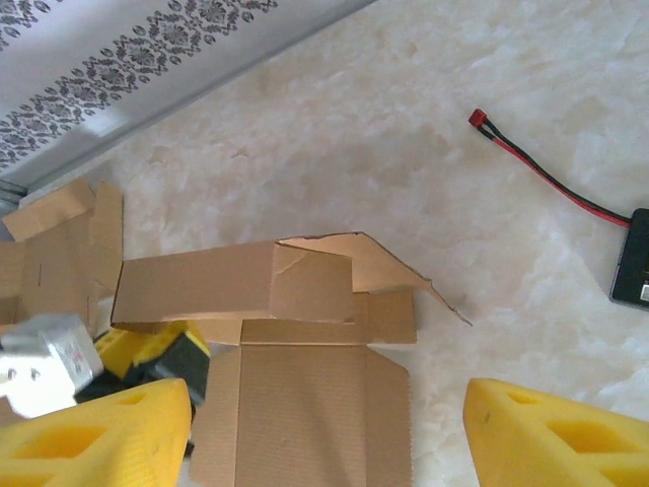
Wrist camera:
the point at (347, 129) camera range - 42 cm
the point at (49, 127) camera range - 61 cm
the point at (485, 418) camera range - 8 cm
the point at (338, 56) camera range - 45 cm
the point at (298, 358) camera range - 39 cm
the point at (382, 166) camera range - 39 cm
